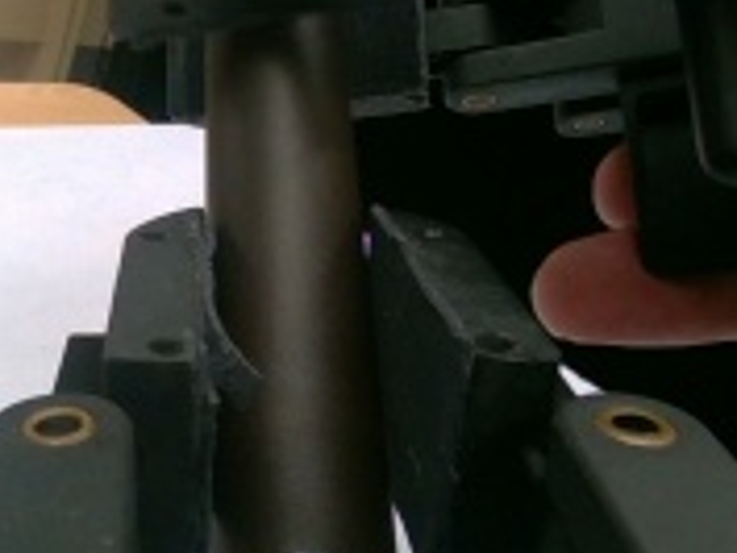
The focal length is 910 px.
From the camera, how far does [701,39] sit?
120 mm

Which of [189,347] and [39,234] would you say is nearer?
[189,347]

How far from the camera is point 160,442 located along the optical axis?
7.4cm

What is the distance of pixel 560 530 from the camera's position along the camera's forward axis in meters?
0.075

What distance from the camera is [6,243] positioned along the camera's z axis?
317mm

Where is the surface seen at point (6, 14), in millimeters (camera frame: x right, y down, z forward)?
(-566, -413, 1340)

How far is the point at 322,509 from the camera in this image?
83 millimetres

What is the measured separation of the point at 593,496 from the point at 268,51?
59mm

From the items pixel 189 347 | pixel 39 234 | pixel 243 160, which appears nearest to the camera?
pixel 189 347

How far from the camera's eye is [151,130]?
46.3 cm

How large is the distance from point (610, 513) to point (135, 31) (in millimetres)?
67

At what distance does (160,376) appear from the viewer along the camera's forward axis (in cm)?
7.2

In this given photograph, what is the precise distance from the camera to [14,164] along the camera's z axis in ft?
1.226

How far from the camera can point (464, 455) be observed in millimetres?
78

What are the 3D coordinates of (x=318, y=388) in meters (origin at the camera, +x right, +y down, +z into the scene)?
(-0.005, 0.011, 0.087)

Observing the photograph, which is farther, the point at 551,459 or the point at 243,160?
the point at 243,160

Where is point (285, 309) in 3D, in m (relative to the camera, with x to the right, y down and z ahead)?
(-0.009, 0.003, 0.090)

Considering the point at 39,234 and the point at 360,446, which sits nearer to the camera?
the point at 360,446

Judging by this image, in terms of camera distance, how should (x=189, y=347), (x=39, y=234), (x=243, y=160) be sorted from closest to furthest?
(x=189, y=347) < (x=243, y=160) < (x=39, y=234)

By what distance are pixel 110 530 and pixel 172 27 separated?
5.9 cm

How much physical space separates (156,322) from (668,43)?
0.100 metres

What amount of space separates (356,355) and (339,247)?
0.039ft
